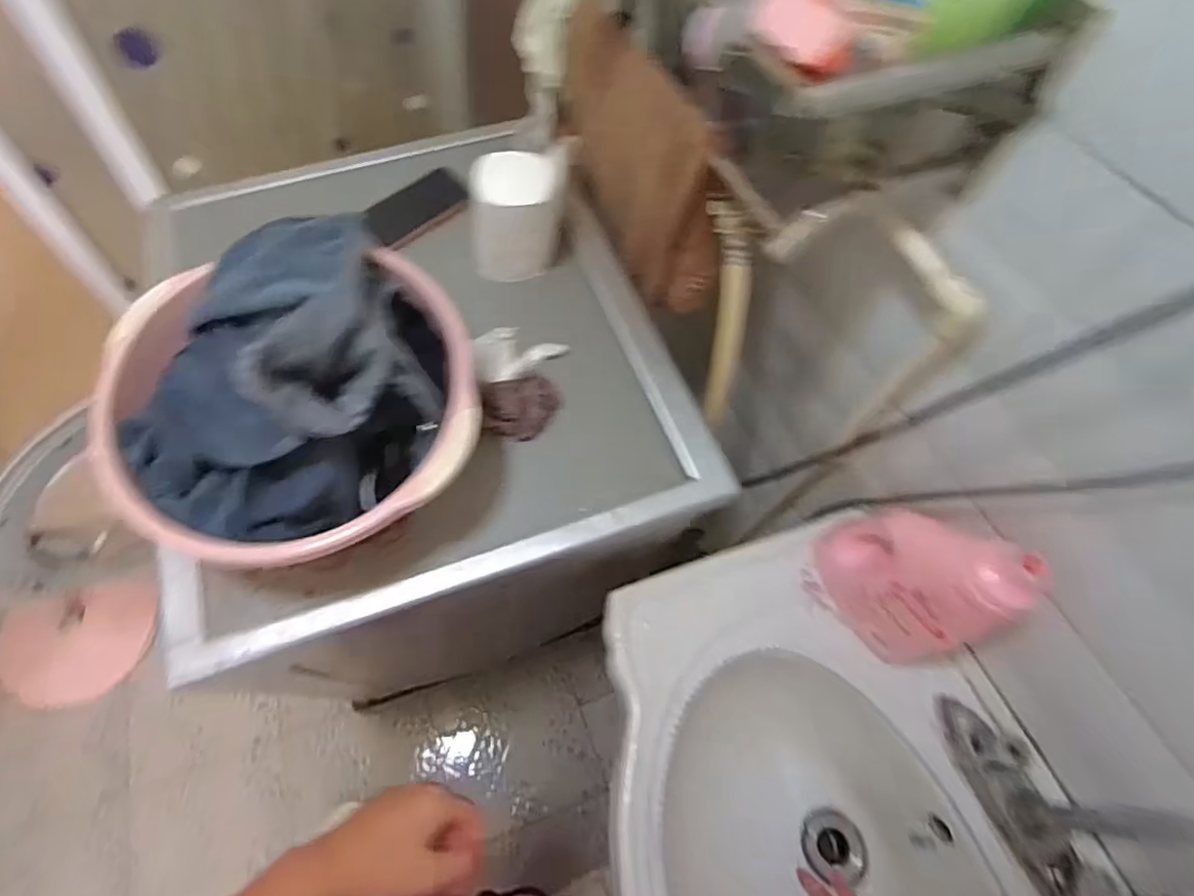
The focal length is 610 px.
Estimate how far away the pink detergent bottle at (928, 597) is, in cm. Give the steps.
Endpoints: (817, 539), (1035, 609)
Actual size ≈ 22.2 cm
Size in the image = √((1035 − 817)² + (609 − 539)²) = 229 px
Depth = focal length × actual size ÷ size in the image = 610 × 22.2 ÷ 229 = 59.1 cm
